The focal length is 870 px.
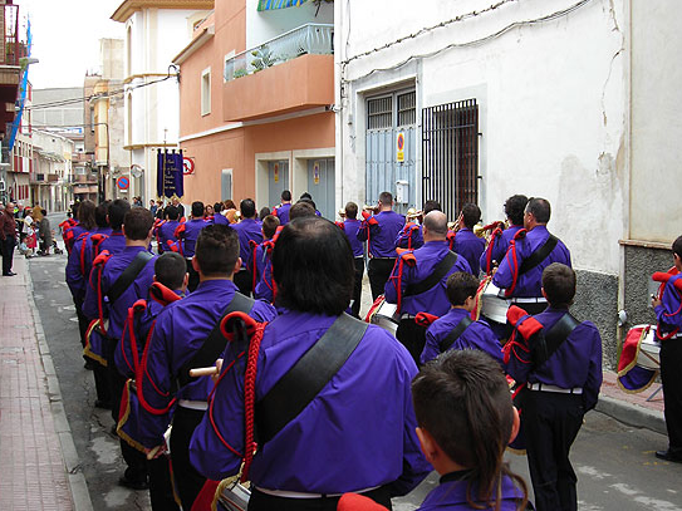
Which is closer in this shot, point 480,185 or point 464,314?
point 464,314

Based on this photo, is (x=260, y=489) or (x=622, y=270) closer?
(x=260, y=489)

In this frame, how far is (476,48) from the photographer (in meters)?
13.2

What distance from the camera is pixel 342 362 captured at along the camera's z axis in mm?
2810

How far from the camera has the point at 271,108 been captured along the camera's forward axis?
2036 centimetres

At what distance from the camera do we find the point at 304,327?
9.38 ft

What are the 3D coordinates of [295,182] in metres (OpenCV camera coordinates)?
(-1.12, -1.81, 21.58)

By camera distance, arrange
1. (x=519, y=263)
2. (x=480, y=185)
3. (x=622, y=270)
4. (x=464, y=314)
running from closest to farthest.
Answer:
(x=464, y=314), (x=519, y=263), (x=622, y=270), (x=480, y=185)

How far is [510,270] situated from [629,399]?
187 cm

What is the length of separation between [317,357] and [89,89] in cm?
7713

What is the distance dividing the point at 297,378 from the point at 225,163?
25.7 metres

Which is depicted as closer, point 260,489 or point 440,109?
point 260,489

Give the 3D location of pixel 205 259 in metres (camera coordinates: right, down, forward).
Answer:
(-0.66, 0.02, 4.20)

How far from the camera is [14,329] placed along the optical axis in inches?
538

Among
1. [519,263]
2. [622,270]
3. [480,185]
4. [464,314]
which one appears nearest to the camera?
[464,314]

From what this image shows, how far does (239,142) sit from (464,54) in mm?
13555

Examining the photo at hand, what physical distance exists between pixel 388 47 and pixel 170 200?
782 inches

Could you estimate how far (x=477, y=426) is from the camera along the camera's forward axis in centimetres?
197

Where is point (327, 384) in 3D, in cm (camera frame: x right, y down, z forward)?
(-4, 42, 280)

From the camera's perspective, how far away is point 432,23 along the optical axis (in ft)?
48.5

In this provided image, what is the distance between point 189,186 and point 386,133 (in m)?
18.2

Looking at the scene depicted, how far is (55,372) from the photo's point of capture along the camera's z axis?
35.2ft

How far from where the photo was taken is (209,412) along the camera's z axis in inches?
118
